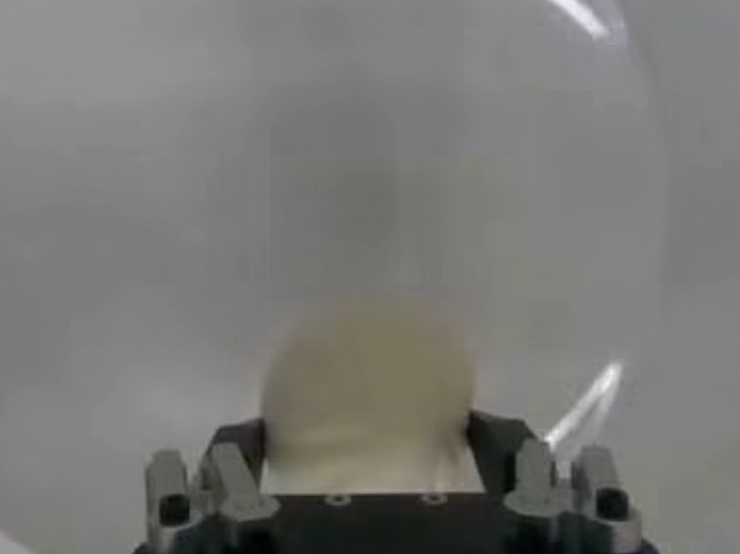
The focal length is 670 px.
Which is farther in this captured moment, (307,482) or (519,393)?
(519,393)

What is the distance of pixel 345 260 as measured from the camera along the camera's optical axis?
275mm

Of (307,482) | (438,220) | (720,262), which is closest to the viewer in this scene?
(307,482)

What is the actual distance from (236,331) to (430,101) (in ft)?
0.409

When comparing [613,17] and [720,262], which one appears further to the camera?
[720,262]

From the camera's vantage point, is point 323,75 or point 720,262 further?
point 720,262

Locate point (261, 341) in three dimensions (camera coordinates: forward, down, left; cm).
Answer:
(26.7, 2.6, 4.4)

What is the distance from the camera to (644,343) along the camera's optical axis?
31.7 cm

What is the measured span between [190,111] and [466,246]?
0.127m

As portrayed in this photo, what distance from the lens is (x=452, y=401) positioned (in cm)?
23.3

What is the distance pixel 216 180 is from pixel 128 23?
0.066m

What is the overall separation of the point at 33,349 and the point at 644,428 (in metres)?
0.275

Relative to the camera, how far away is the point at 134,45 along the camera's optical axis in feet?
0.808

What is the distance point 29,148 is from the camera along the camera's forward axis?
0.238 meters

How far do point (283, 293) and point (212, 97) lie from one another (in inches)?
3.22

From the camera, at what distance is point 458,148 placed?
0.936ft

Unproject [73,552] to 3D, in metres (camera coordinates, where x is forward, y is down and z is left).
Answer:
(0.250, 0.107, 0.115)

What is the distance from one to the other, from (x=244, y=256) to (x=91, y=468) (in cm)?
10.1

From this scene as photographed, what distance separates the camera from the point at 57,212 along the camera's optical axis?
0.242 metres

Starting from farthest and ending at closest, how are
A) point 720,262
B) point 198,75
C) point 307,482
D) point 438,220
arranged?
point 720,262 > point 438,220 > point 198,75 > point 307,482

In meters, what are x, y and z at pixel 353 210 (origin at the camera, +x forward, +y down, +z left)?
(0.275, -0.027, 0.007)

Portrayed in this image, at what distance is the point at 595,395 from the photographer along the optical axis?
12.29 inches

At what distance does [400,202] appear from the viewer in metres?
0.280
